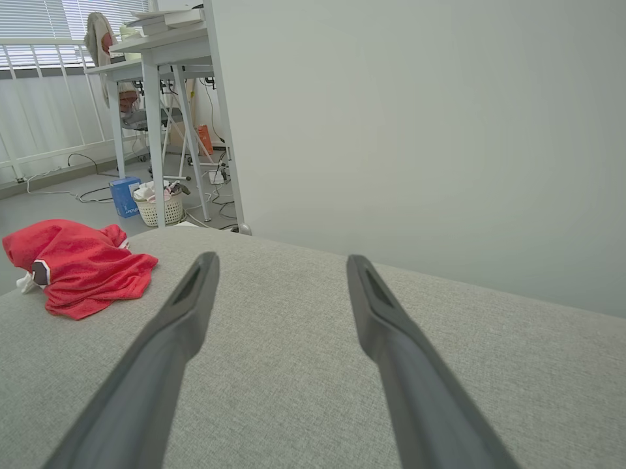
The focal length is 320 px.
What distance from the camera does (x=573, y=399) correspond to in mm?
247

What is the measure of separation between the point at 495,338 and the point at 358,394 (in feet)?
0.470

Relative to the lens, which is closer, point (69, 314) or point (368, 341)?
point (368, 341)

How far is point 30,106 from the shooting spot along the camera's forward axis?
2323 mm

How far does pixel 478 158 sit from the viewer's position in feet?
1.721

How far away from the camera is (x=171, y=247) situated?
49.9 centimetres

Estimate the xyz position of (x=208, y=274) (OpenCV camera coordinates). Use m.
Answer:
(-0.032, 0.012, 0.094)

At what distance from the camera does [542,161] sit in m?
0.486

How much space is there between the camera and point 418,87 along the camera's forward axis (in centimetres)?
52.5

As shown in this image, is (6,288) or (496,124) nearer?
(496,124)

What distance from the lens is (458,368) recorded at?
0.889ft

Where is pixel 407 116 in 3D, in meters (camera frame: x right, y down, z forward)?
(0.155, -0.196, 0.551)

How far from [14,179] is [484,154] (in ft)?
10.914

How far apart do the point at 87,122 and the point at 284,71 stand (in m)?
2.977

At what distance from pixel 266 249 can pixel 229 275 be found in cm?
9.6

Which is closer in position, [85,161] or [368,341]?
[368,341]

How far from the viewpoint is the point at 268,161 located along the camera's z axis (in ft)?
2.455
